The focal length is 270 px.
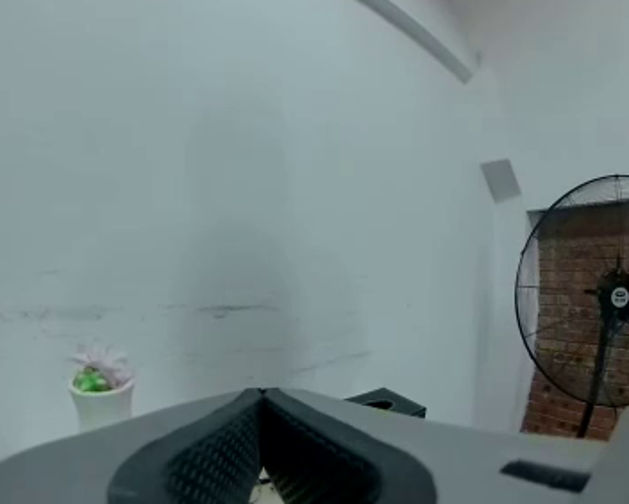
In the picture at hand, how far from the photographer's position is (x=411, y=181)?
87.1 cm

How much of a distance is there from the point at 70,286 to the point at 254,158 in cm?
43.0

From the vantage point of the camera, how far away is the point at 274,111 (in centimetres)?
57.5

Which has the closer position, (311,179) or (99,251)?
(99,251)

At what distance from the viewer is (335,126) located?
683mm

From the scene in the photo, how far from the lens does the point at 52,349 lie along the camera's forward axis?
11.68 inches

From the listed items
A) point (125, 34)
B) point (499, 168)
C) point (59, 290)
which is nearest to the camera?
point (59, 290)

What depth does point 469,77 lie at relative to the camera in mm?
1273

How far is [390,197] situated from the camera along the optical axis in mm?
795

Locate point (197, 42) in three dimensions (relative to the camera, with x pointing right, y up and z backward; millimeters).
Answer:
(-234, 470, -470)

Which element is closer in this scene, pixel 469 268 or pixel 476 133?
pixel 469 268

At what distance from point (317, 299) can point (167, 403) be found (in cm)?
38.3

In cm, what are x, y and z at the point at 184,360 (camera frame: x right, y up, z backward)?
(-23.1, -20.1, -43.3)

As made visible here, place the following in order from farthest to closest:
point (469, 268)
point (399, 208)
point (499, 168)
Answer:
point (499, 168) → point (469, 268) → point (399, 208)

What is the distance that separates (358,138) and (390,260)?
0.35 metres

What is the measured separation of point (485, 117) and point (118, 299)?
5.786 ft

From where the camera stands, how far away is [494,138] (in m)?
1.29

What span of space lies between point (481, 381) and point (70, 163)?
1.75 meters

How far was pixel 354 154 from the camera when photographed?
2.352 ft

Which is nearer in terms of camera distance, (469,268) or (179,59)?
(179,59)

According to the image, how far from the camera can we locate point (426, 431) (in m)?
0.07

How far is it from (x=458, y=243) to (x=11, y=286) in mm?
1310

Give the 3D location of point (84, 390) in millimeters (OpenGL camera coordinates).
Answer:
(-242, -154, -205)
